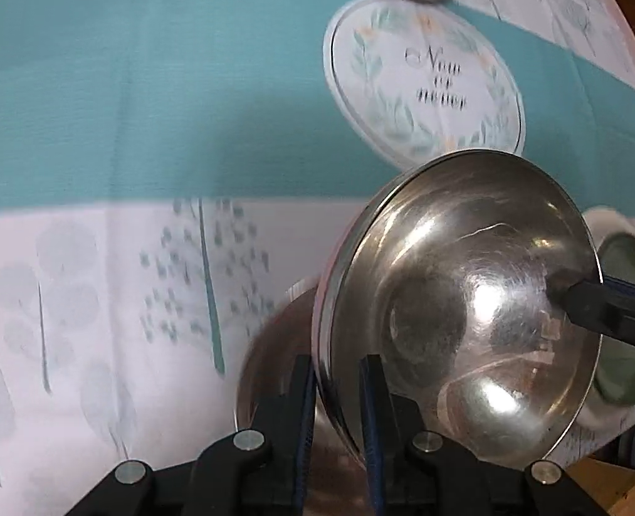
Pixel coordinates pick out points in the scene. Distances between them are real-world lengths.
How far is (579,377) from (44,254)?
11.46 inches

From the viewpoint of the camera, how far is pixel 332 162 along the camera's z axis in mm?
256

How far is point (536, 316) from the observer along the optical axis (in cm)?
14.0

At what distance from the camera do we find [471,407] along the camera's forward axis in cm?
14.1

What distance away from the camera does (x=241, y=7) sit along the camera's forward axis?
0.26m

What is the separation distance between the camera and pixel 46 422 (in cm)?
18.1

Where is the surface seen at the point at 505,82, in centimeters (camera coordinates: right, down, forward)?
(18.2, -17.4, 32.0)

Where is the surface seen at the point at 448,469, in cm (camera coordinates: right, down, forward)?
(2.5, 4.1, 6.4)

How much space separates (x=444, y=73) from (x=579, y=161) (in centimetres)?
18.2

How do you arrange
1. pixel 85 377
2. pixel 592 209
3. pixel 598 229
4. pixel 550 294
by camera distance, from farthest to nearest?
pixel 592 209 > pixel 598 229 > pixel 85 377 > pixel 550 294

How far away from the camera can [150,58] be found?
0.23 metres

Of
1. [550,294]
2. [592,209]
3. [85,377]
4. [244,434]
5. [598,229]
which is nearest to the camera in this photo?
[244,434]

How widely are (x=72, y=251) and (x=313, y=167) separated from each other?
0.16 meters

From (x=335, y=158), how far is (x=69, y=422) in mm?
245

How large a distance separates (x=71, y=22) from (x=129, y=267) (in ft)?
0.68

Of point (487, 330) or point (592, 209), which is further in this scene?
point (592, 209)

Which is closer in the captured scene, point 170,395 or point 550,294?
point 550,294

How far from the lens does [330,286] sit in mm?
103

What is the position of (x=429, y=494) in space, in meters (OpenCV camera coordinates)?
(0.021, 0.046, 0.062)

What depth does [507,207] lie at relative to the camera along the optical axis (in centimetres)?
13.3

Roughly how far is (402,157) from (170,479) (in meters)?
0.26

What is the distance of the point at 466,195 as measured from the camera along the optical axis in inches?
5.10

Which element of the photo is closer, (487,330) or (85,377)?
(487,330)
